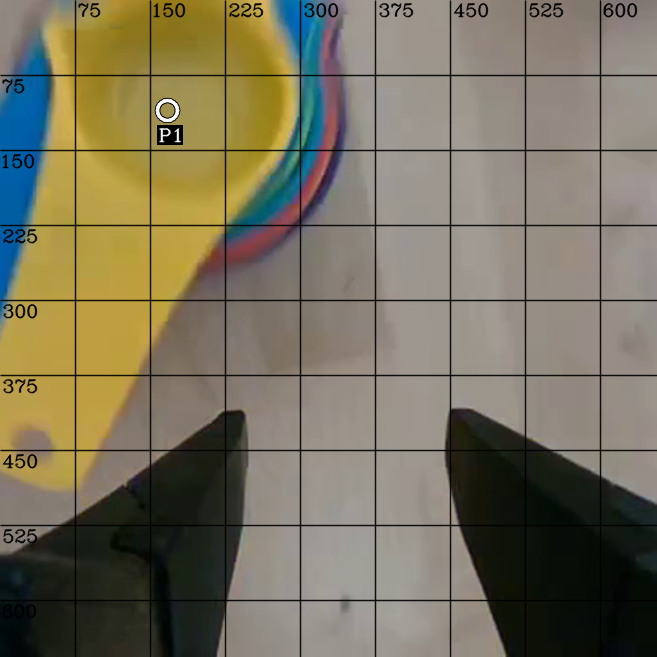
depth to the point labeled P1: 13.7 cm
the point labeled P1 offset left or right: left 3.9 cm
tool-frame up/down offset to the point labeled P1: up 5.6 cm
